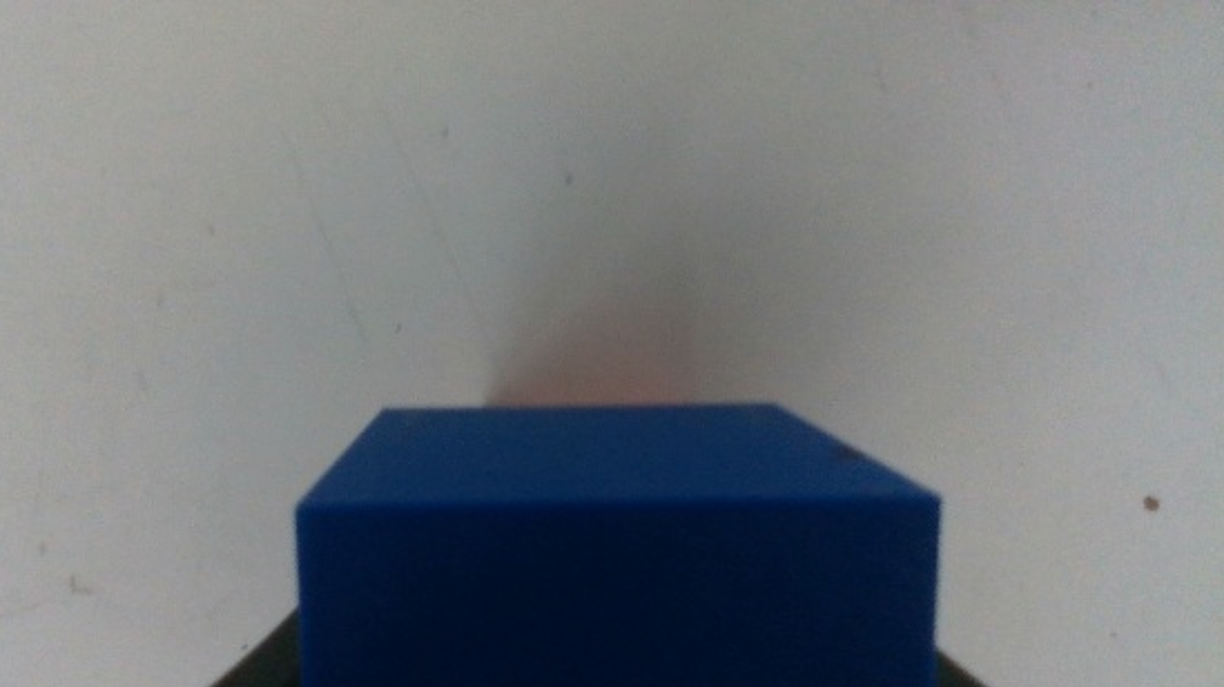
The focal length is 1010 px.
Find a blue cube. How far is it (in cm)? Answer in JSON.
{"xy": [618, 583], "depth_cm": 10.1}
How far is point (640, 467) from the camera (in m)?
0.12
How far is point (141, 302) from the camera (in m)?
0.23
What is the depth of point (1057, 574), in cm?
23.0
